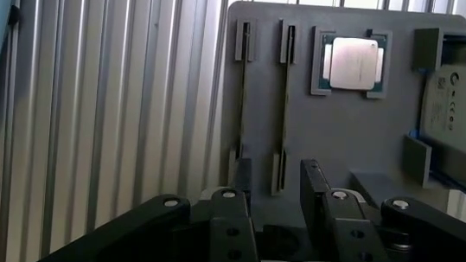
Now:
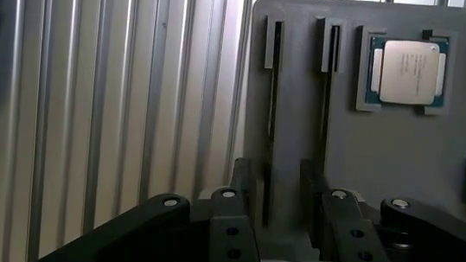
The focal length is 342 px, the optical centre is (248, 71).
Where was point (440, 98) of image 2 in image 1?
[379, 84]
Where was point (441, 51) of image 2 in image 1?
[379, 46]
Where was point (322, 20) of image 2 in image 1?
[281, 21]
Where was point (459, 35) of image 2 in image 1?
[393, 34]
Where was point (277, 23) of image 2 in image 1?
[245, 24]
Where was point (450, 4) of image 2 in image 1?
[390, 7]
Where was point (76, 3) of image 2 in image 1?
[84, 8]
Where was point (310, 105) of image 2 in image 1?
[275, 91]
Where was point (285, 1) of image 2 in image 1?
[253, 5]
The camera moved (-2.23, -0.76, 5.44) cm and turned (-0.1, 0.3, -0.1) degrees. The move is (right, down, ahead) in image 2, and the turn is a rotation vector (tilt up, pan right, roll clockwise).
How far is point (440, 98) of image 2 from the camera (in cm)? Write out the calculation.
Same point in image 1: (379, 84)
Lens distortion: small
With the camera's turn undone = (379, 84) rotated by (0.1, -0.3, 0.1) degrees = (377, 84)
Disparity in x = 377 − 440 = -63 px
Pixels from centre = 377 − 248 = 129 px
Depth = (focal length × move right − pixels from centre × move ahead) ÷ disparity = (342 × (-2.23) − 129 × 5.44) ÷ (-63) = (-762.66 − 701.76) ÷ (-63) = -1464.42 ÷ (-63) = 23.2 cm
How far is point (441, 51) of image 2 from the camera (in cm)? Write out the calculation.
Same point in image 1: (379, 46)
Lens distortion: small
With the camera's turn undone = (379, 46) rotated by (0.1, -0.3, 0.1) degrees = (377, 46)
Disparity in x = 377 − 441 = -64 px
Pixels from centre = 377 − 248 = 129 px
Depth = (focal length × move right − pixels from centre × move ahead) ÷ disparity = (342 × (-2.23) − 129 × 5.44) ÷ (-64) = (-762.66 − 701.76) ÷ (-64) = -1464.42 ÷ (-64) = 22.9 cm
